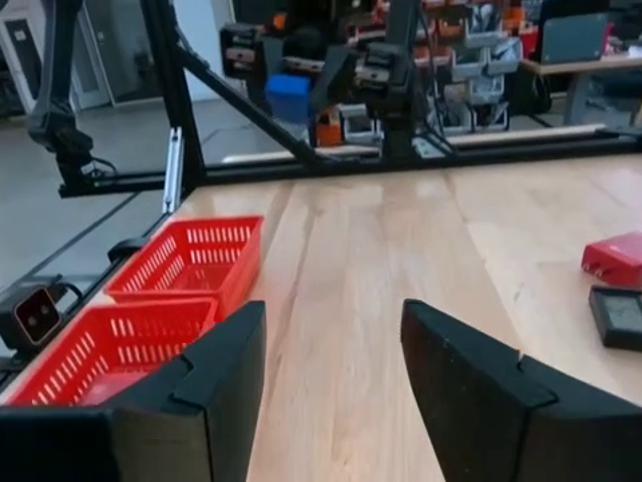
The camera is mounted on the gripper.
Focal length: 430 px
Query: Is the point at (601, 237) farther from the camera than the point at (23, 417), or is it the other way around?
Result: Ranking the point at (601, 237) and the point at (23, 417) by depth, the farther comes out as the point at (601, 237).
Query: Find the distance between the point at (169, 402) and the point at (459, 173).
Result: The straight-line distance between the point at (169, 402) and the point at (459, 173) is 68.5 cm.
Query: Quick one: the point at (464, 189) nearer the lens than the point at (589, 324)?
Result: no
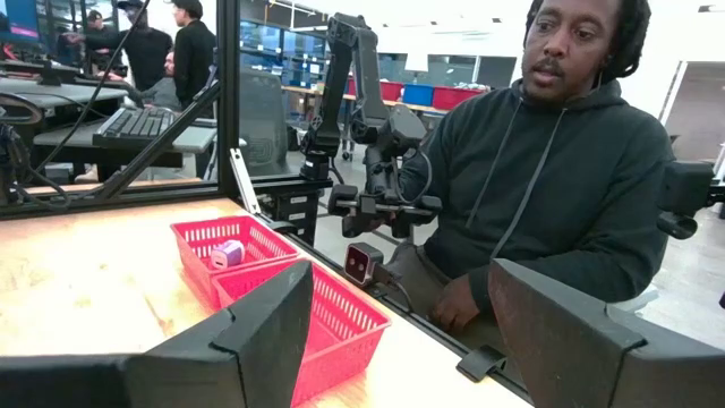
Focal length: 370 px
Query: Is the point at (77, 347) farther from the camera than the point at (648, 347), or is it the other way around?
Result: Ranking the point at (77, 347) and the point at (648, 347) by depth, the farther comes out as the point at (77, 347).
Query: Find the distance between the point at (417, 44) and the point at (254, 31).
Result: The straight-line distance between the point at (417, 44) and the point at (254, 31) is 179.7 cm.
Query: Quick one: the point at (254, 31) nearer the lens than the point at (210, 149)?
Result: no
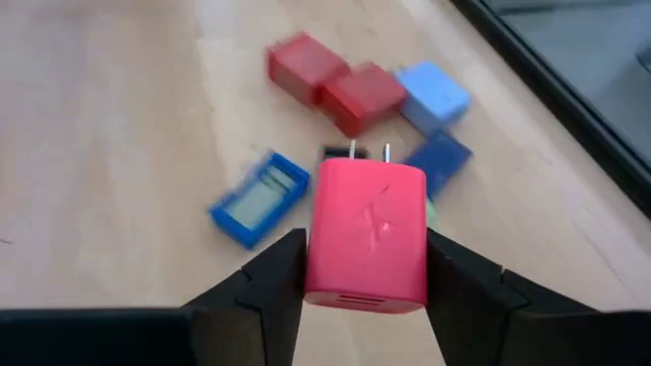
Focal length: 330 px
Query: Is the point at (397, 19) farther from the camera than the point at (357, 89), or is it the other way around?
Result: Ranking the point at (397, 19) and the point at (357, 89) by depth, the farther comes out as the point at (397, 19).
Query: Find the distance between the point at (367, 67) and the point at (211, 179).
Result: The straight-line distance between the point at (367, 67) and the point at (211, 179) is 15.1 cm.
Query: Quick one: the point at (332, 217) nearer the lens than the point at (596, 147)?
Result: yes
